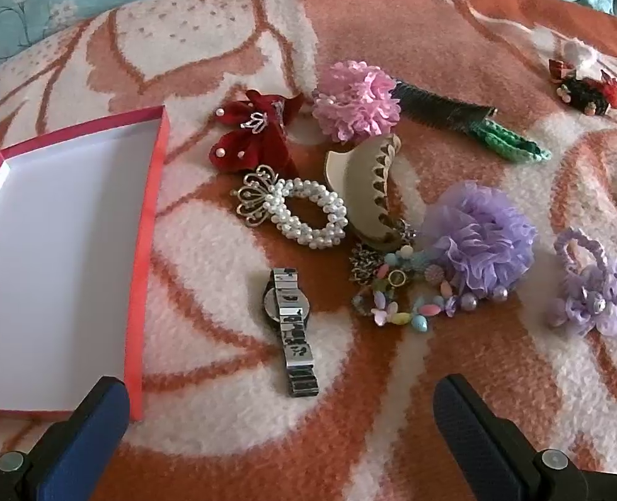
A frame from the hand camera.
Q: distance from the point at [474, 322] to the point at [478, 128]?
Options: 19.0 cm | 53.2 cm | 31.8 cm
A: 19.0 cm
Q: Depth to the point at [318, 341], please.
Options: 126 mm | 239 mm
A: 239 mm
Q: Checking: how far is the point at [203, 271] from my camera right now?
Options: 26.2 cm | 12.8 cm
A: 26.2 cm
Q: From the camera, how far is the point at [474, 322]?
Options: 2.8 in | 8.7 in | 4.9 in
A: 8.7 in
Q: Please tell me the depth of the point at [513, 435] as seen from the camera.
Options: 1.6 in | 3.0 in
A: 3.0 in
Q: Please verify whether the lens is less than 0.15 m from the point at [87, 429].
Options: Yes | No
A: Yes
